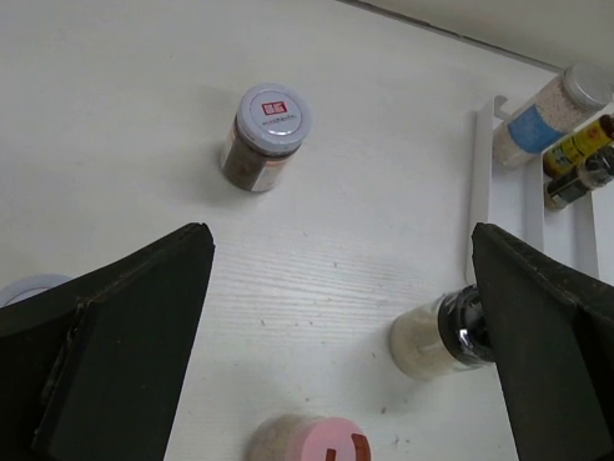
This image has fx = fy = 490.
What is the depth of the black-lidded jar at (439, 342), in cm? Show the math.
Real span ≈ 5.9 cm
Endpoints: (430, 303), (446, 373)
Apparent span = √((446 - 430)² + (373 - 303)²) = 72 px
Depth = focal length · real span / apparent span = 490 · 5.9 / 72 = 40.2 cm
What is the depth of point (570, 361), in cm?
8.4
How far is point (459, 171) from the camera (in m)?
0.592
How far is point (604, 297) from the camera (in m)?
0.087
